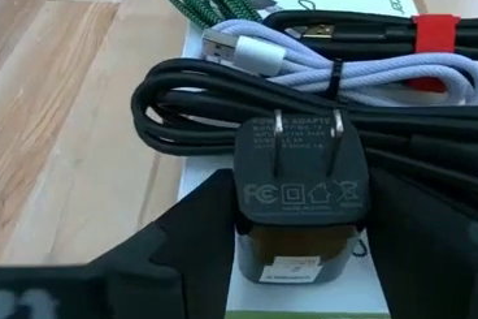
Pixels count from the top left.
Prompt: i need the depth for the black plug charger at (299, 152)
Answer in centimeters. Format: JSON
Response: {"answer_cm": 10.0}

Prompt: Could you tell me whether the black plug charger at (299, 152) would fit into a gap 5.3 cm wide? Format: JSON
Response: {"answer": true}

